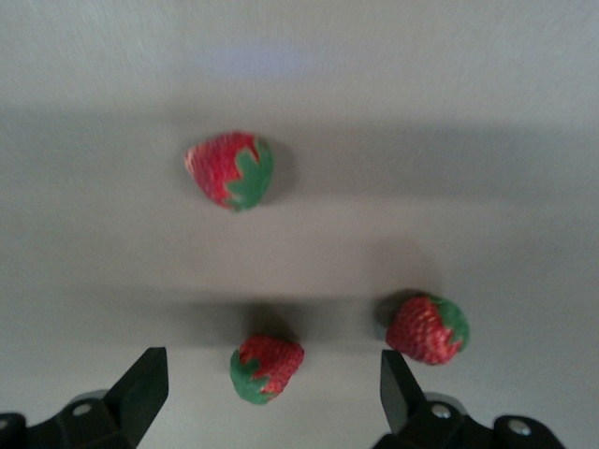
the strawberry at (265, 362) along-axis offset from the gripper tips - 0.005 m
